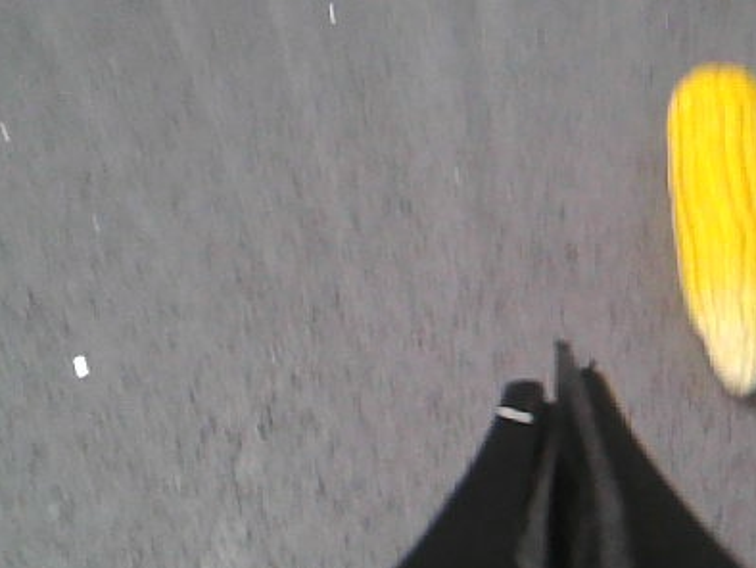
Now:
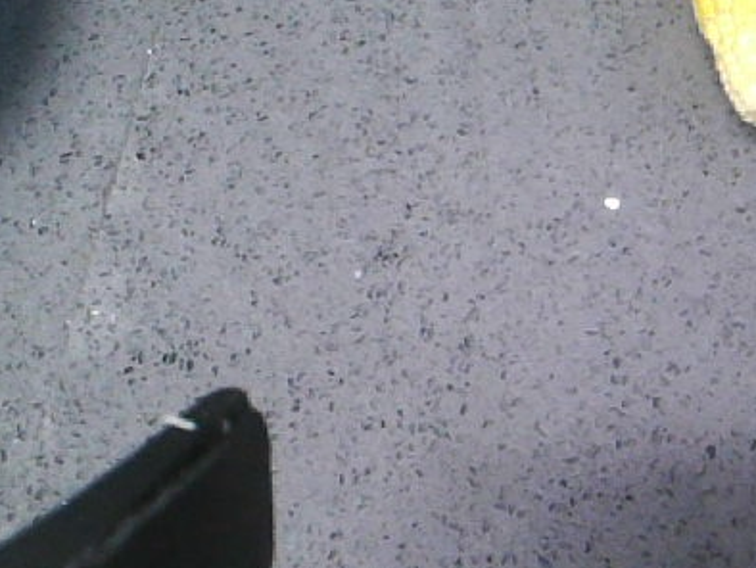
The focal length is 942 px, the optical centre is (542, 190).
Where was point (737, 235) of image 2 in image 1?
[734, 478]
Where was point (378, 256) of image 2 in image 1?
hidden
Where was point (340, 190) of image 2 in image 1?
[416, 451]
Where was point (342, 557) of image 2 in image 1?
out of view
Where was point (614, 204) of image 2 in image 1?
hidden
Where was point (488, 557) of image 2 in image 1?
out of view
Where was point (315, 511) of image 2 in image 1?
out of view
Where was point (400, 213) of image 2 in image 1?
hidden
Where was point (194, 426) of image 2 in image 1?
on the gripper
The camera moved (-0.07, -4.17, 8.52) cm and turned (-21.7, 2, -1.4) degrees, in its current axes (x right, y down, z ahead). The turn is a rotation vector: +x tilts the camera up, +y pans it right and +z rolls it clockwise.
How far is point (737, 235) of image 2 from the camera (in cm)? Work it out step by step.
Match in image 1: (734, 478)
Lens distortion: small
Corrected for the turn = (734, 478) rotated by (21.7, -2, 1.4) degrees = (690, 116)
Disparity in y = 116 - 235 = -119 px
Pixels from centre = 116 - 190 = -74 px
Depth = (focal length * move down - pixels from centre * move ahead) / disparity = (942 * (-4.17) - (-74) * 8.52) / (-119) = (-3928.14 - (-630.48)) / (-119) = -3297.66 / (-119) = 27.7 cm
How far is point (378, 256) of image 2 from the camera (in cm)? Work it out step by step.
Match in image 1: hidden, so can't triangulate
Estimated depth: about 27.3 cm
